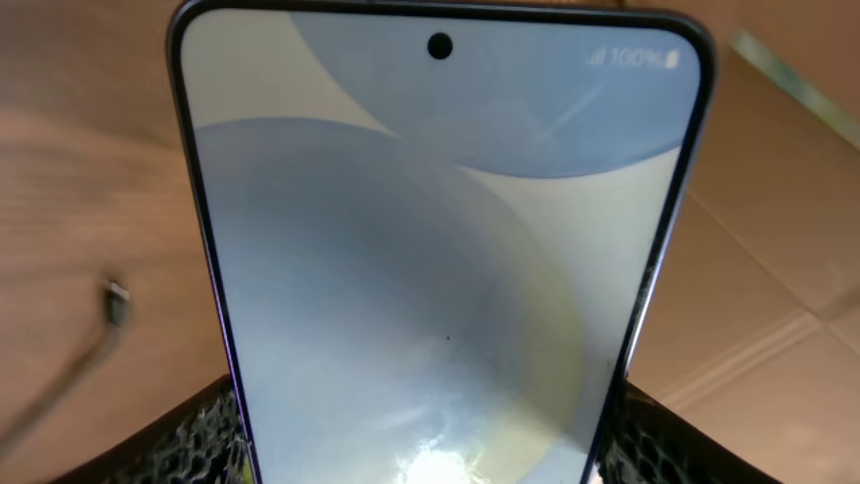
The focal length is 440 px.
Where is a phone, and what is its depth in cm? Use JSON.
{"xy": [440, 147], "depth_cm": 6.4}
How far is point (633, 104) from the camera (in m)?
0.06
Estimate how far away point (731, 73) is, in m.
0.77
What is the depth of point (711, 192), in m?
0.80
